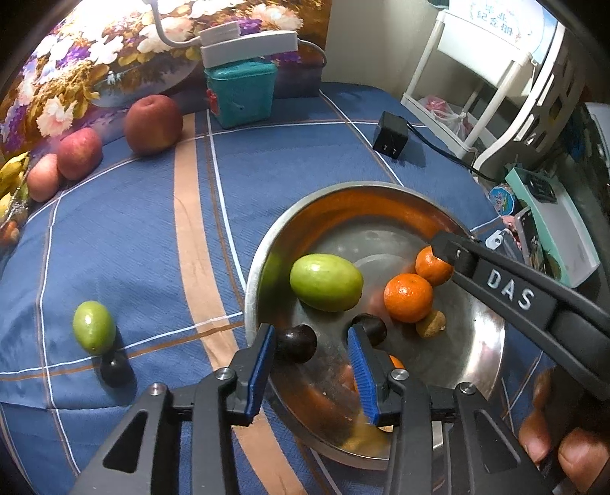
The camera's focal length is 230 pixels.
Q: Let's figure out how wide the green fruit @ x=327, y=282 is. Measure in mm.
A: 48
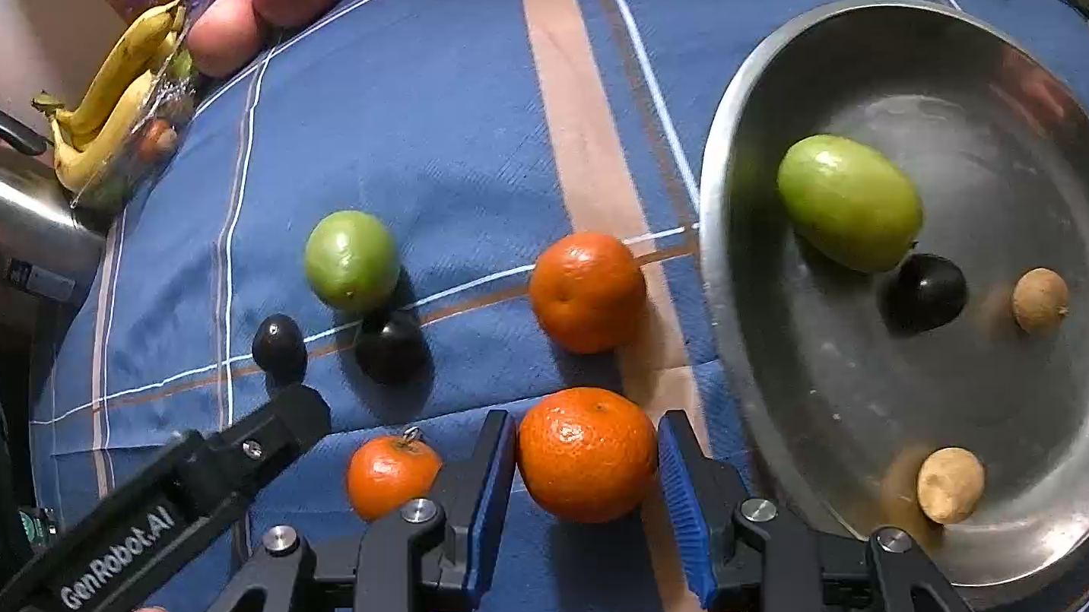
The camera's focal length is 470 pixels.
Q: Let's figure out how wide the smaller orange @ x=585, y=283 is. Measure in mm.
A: 34
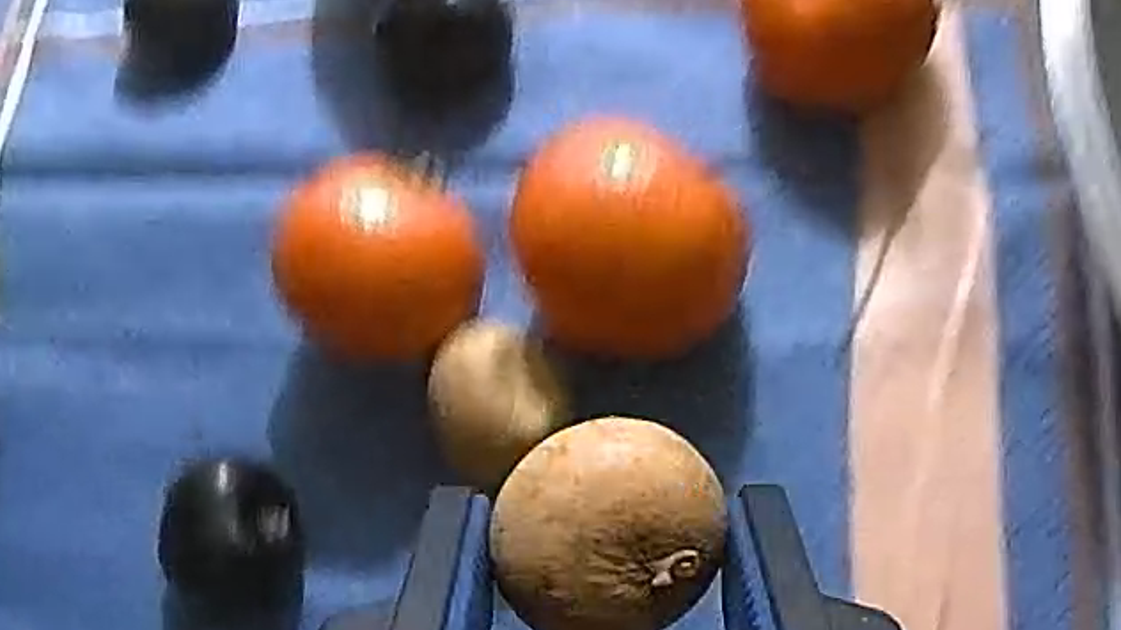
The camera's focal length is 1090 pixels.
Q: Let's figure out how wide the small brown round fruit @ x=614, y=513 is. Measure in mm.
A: 26
